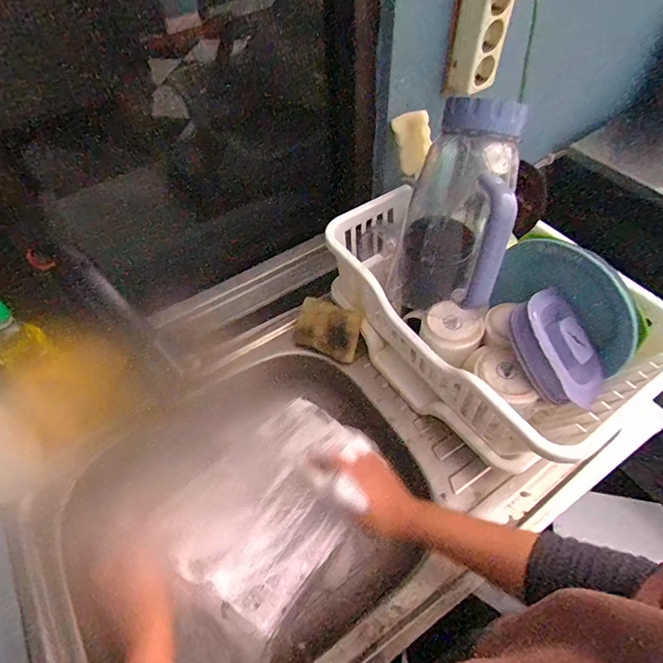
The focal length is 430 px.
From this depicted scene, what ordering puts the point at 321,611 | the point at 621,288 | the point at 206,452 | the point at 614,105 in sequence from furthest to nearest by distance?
the point at 614,105 → the point at 206,452 → the point at 321,611 → the point at 621,288

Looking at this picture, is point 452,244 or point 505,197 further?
point 452,244

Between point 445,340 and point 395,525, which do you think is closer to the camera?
point 395,525

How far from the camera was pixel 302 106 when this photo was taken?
611mm

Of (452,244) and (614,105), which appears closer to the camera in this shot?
(452,244)

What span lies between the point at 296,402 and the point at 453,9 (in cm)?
55.2

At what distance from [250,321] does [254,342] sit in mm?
36

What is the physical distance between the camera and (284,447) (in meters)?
0.529

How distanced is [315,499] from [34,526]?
37.1 cm

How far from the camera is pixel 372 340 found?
26.91 inches

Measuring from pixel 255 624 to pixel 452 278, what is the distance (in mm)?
430

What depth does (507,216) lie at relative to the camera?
47.5 cm

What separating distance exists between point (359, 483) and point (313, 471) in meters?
0.056

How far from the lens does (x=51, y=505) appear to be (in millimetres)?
569

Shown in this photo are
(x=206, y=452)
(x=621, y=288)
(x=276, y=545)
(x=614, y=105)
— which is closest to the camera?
(x=276, y=545)

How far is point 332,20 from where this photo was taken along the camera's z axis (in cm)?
53.4

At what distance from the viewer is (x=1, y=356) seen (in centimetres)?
53.2

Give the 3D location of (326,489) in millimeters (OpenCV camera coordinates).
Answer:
(-6, 179, 490)

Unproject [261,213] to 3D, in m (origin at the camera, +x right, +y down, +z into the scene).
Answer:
(-0.111, -0.187, 0.690)

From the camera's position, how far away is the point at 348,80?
0.590 meters

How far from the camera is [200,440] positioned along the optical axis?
68.3 cm

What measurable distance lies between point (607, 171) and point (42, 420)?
1.108 m

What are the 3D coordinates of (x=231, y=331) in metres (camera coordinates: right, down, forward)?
(-0.165, -0.001, 0.715)
